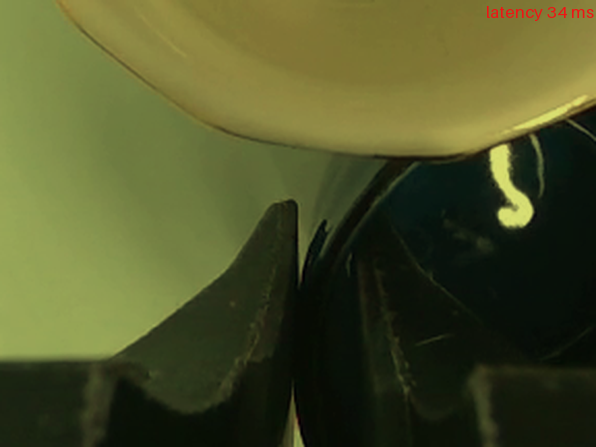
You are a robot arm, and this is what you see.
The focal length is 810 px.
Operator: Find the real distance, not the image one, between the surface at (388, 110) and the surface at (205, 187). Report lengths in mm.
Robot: 115
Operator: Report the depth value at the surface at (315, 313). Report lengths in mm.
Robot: 121
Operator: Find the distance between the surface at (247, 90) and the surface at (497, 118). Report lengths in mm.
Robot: 26
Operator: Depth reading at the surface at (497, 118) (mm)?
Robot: 84
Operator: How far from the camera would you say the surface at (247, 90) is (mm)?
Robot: 85
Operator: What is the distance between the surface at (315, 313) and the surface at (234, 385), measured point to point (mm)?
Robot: 49
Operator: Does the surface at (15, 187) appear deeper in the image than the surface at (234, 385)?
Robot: Yes.
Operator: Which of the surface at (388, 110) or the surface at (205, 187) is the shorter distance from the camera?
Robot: surface at (388, 110)
